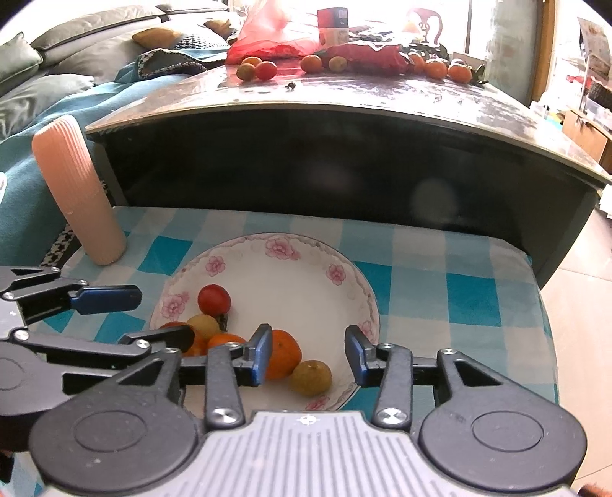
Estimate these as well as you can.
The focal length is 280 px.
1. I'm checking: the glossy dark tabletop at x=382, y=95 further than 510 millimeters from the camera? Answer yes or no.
No
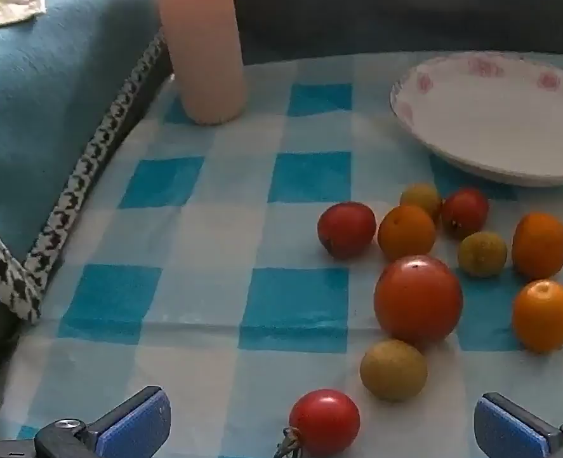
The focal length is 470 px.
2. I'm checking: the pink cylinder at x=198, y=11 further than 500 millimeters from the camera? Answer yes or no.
No
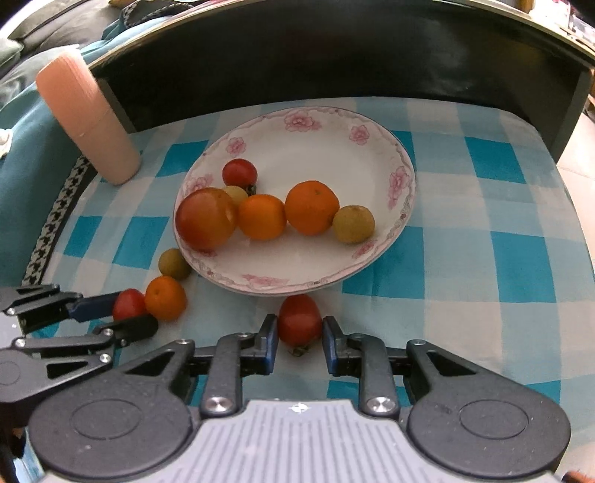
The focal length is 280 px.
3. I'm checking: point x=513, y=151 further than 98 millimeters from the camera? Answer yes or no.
Yes
